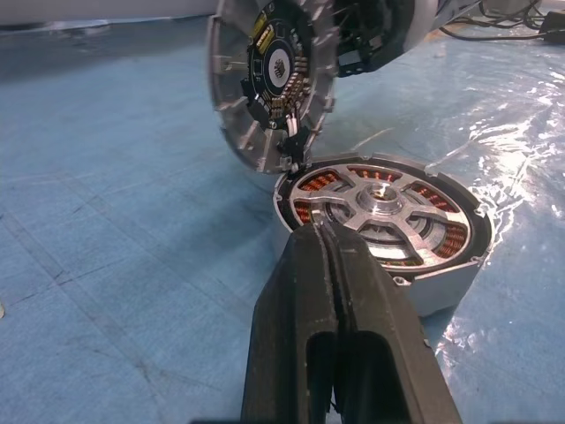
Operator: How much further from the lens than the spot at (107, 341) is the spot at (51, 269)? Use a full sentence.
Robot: Measured from the camera, the spot at (51, 269) sits behind the spot at (107, 341) by 2.8 cm.
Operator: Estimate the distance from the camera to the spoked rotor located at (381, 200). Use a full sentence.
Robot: From where the picture was taken, the spoked rotor located at (381, 200) is about 15.9 cm away.
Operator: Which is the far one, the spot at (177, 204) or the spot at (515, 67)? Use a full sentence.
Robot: Of the pair the spot at (177, 204) and the spot at (515, 67), the one farther out is the spot at (515, 67).
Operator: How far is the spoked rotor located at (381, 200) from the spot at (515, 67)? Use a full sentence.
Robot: distance from the spoked rotor located at (381, 200) to the spot at (515, 67) is roughly 48.9 cm
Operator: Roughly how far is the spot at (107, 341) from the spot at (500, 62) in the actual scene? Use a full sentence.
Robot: Measured in 3D, the distance from the spot at (107, 341) to the spot at (500, 62) is 61.6 cm.
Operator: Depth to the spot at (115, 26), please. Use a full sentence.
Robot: The photo places the spot at (115, 26) at a depth of 61.7 cm.
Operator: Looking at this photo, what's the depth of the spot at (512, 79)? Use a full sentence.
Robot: Looking through the camera, the spot at (512, 79) is about 44.8 cm away.
